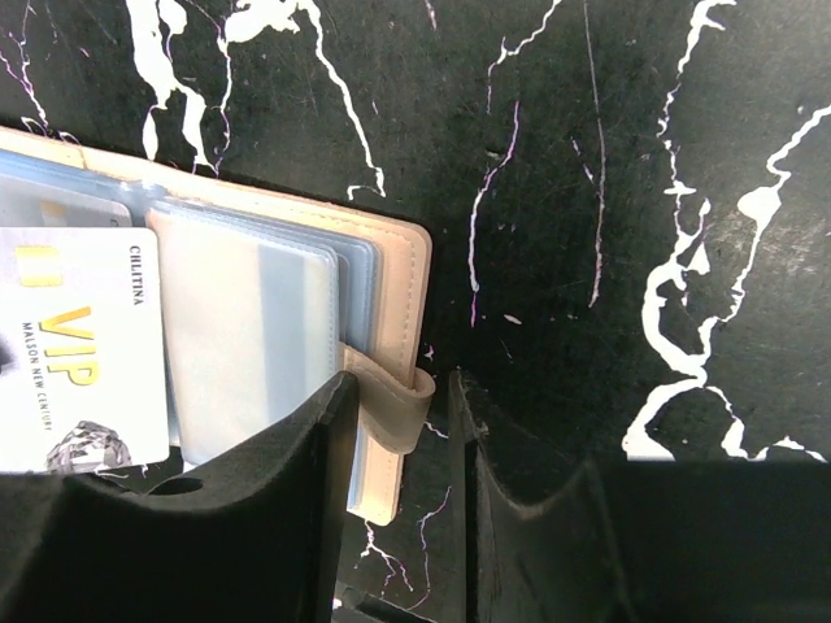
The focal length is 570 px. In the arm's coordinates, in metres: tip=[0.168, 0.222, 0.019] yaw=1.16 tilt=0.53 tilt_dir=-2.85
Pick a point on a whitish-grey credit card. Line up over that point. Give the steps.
Whitish-grey credit card: pixel (34, 338)
Where the gripper would land: (399, 383)
Gap right in the image ≈ -0.095 m
Gap up in the image ≈ 0.010 m
Image right, in the arm's axes = (cos(yaw), sin(yaw)) = (cos(1.16), sin(1.16)) = (0.399, 0.917)
Image up, in the arm's axes = (-sin(yaw), cos(yaw)) = (-0.917, 0.399)
Move = gap right * image right + gap up * image up = -0.095 * (0.399, 0.917) + 0.010 * (-0.917, 0.399) = (-0.047, -0.083) m
Target = tip + move = (0.168, 0.222) + (-0.047, -0.083) = (0.121, 0.139) m
Distance to move = sqrt((-0.047)^2 + (-0.083)^2) = 0.095 m
Already lined up (within 0.02 m)? 0.095 >= 0.02, so no
